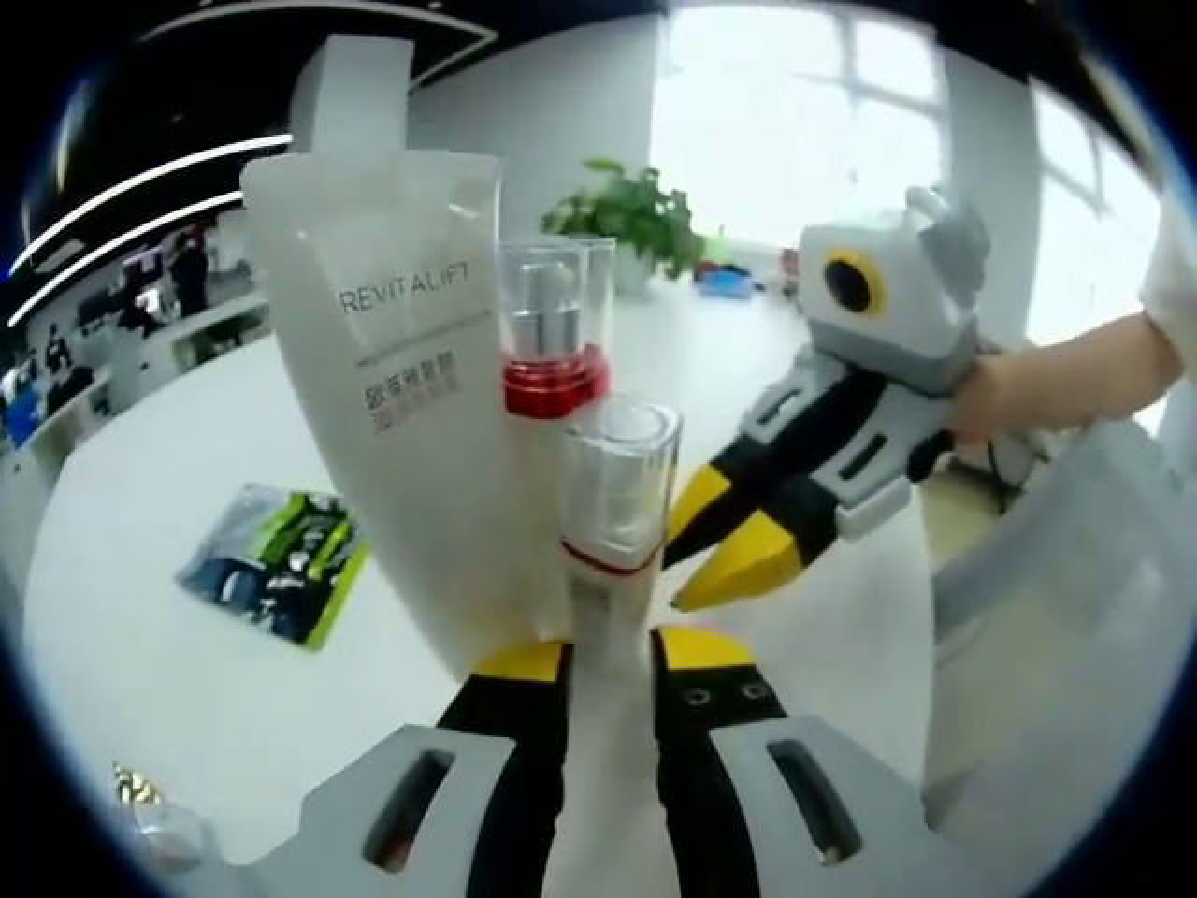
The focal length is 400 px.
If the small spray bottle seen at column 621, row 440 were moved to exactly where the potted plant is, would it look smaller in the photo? yes
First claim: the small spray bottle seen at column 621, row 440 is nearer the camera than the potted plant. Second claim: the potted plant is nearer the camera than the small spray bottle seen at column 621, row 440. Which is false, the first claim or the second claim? the second claim
